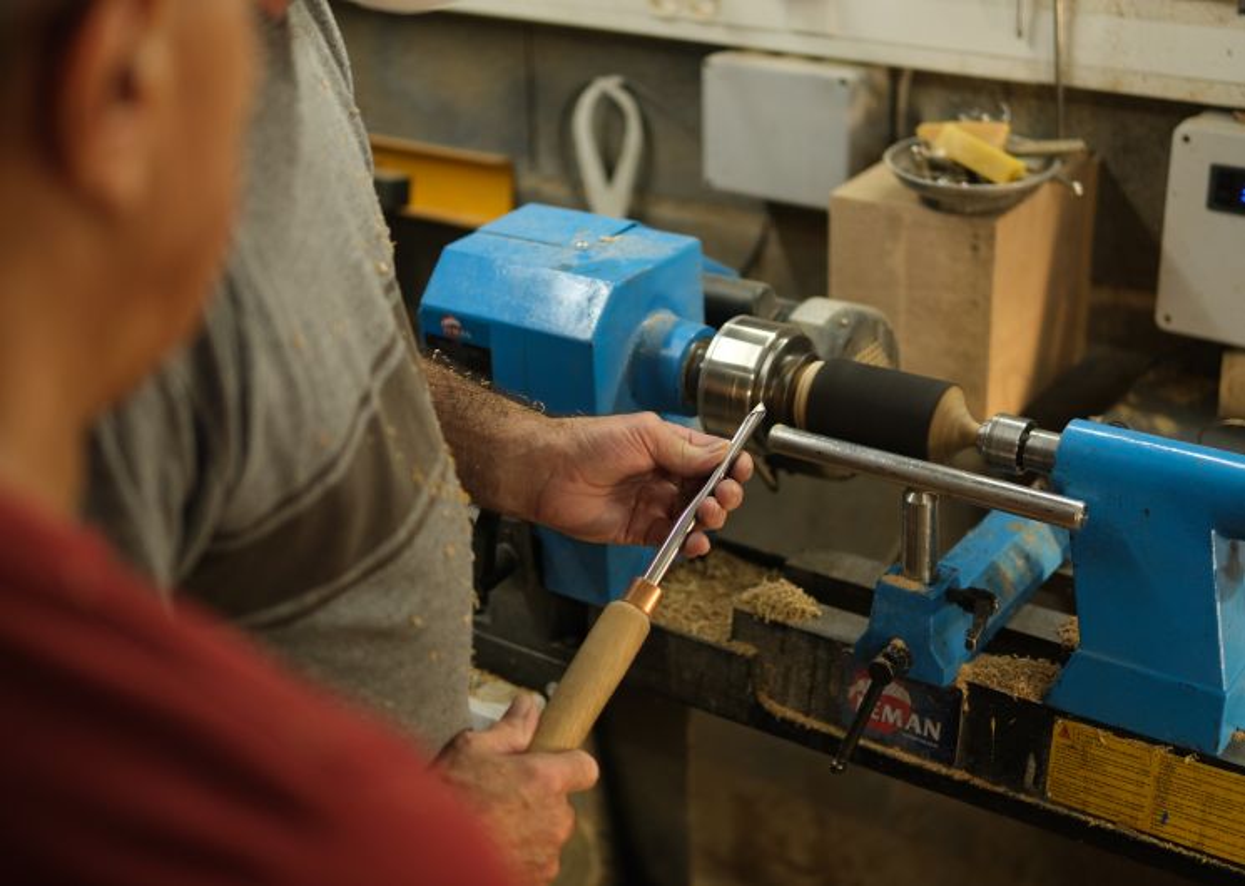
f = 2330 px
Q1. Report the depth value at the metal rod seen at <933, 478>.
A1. 69.2 inches

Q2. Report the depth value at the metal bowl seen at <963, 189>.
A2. 88.9 inches

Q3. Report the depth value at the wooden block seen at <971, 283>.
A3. 91.9 inches

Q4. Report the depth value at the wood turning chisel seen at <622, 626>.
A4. 64.8 inches

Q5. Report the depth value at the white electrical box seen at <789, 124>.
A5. 101.9 inches

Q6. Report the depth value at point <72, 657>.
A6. 43.7 inches

